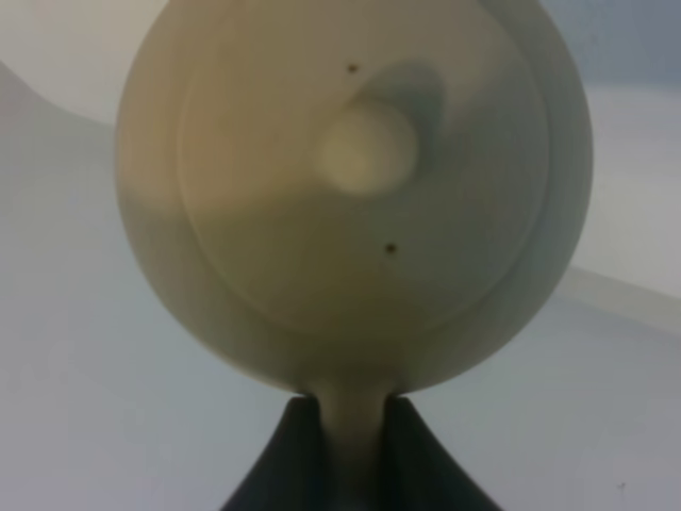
Operator: What is the depth value of the spot at (38, 211)? (Unit: cm) A rough figure will do.
Robot: 45 cm.
Operator: How far into the scene is the spot at (72, 428), counting from the camera? (Unit: cm) A rough figure will do.
Robot: 42 cm.
Operator: Of the spot at (334, 42) and the spot at (81, 183), which has the smaller depth?
Robot: The spot at (334, 42).
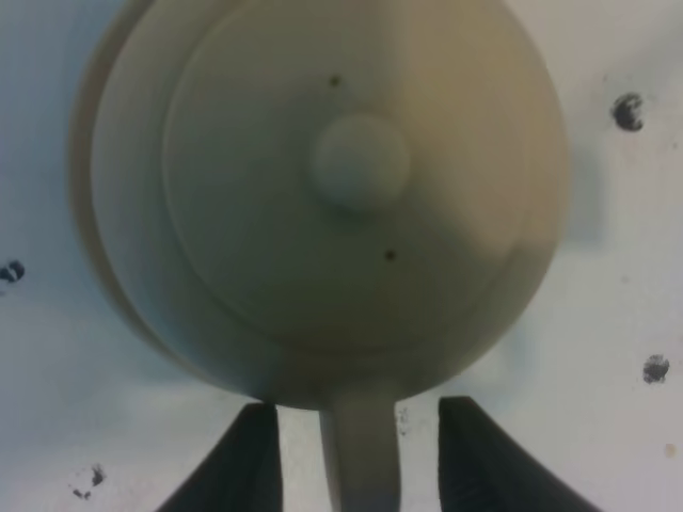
Operator: What is the depth value of the spot at (416, 475)? (Unit: cm) A rough figure will do.
Robot: 18 cm.
Operator: How far into the scene is the spot at (176, 389), counting from the camera? (Unit: cm) A rough figure will do.
Robot: 17 cm.
